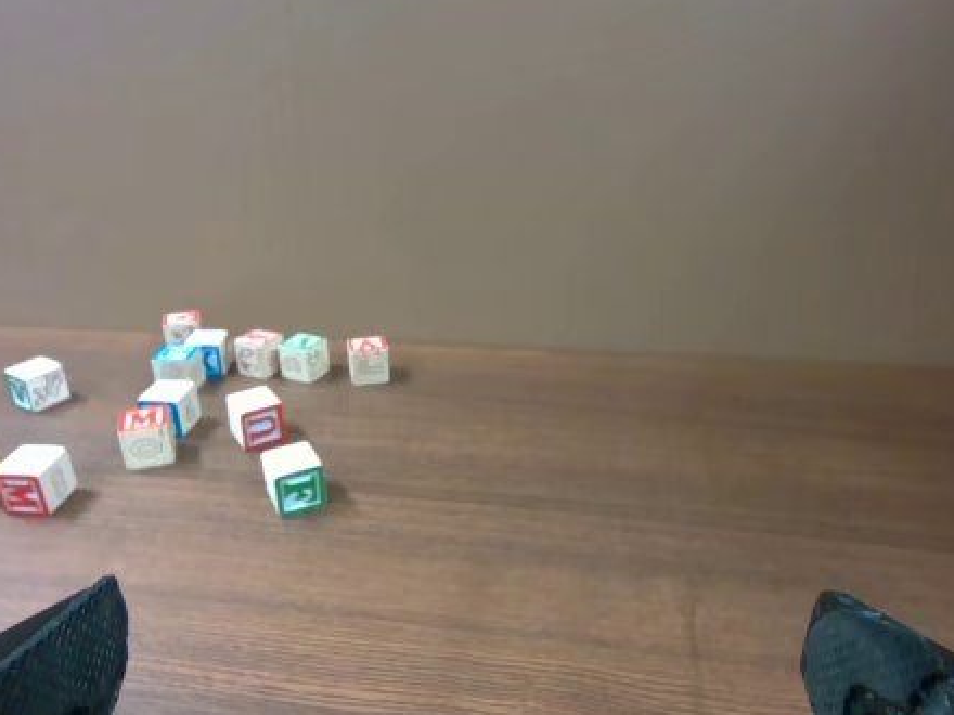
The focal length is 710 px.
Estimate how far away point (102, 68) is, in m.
0.571
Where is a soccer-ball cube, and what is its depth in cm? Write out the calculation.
Pixel: (172, 393)
Opposite edges: (154, 383), (197, 420)
Size in the image = √((197 - 154)² + (420 - 383)²) = 57 px
Physical size ≈ 3.9 cm
Distance from the camera = focal length × physical size / size in the image = 710 × 3.9 / 57 = 48.6 cm
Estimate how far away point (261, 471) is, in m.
0.459
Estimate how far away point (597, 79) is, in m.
0.533
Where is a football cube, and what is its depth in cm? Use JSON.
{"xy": [35, 380], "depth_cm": 52.1}
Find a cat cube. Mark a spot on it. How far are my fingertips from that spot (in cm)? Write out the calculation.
Where the fingertips would meet: pixel (464, 624), depth ≈ 9.5 cm
Cat cube: pixel (35, 479), depth ≈ 40.5 cm
Ahead = object depth - fingertip depth = 40.5 - 9.5 = 31.0 cm
Right of the fingertips ≈ -24.9 cm
Down from the fingertips ≈ 3.1 cm
Total distance = √(ahead² + right² + down²) = √(31.0² + (-24.9)² + 3.1²) = 39.9 cm
